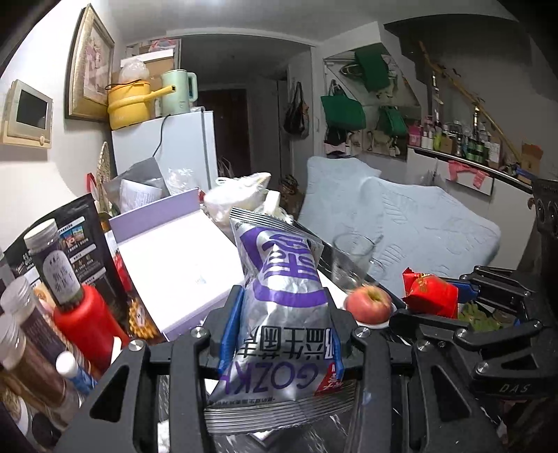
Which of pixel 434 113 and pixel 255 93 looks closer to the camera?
pixel 434 113

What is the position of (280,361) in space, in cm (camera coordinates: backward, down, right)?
(-6.5, 4.3, 0.1)

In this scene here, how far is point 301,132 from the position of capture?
2.07 m

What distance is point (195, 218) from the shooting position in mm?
468

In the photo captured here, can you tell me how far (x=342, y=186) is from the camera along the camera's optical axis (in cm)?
87.5

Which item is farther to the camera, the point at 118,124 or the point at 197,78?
the point at 197,78

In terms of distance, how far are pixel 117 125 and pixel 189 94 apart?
0.40 metres

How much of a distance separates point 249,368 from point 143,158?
1.04 meters

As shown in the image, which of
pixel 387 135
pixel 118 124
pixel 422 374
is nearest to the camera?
pixel 422 374

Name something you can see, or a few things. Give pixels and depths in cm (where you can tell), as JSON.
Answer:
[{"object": "packet", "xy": [430, 293], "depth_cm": 9.5}, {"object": "red bottle", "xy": [83, 323]}]

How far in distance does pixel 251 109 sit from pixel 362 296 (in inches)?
154.20

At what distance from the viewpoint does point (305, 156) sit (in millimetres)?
2198

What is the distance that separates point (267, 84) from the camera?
2.78 meters

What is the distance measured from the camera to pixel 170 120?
78.9 cm

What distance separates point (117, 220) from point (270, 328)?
16.80 inches

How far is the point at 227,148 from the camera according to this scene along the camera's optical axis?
352.7cm

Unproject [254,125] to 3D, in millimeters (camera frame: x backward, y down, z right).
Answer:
(-3431, -1962, -419)

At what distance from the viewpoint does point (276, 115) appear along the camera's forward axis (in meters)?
2.86
